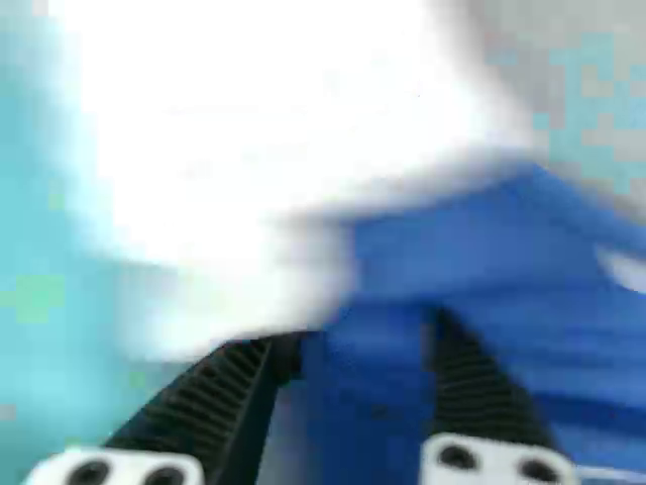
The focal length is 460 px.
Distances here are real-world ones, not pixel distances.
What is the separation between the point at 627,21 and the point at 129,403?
0.708 ft

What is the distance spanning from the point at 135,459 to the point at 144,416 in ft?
0.050

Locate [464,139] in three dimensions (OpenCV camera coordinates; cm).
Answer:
(4.8, -3.1, 14.6)

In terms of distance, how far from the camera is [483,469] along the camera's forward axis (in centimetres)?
7.0

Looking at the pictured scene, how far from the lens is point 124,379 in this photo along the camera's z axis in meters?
0.165

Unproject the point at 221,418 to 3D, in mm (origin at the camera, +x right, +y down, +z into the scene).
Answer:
(-18, 35, 89)

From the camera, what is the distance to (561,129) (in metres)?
0.157

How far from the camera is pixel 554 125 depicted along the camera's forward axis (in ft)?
0.513

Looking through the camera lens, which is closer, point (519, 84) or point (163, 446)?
point (163, 446)

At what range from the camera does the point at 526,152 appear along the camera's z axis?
15.6cm

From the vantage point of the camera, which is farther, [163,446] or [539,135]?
[539,135]

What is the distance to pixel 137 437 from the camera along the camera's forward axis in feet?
0.272

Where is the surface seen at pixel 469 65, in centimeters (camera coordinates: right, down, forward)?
(5.1, -5.6, 15.0)

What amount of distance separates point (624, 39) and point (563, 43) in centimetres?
2.1

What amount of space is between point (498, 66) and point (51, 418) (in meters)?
0.198

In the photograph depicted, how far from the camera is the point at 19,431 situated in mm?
168

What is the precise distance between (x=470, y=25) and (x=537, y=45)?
0.077 feet

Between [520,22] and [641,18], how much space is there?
0.042m

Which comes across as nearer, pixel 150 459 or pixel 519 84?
pixel 150 459

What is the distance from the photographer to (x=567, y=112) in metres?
0.156

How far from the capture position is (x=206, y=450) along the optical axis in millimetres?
81
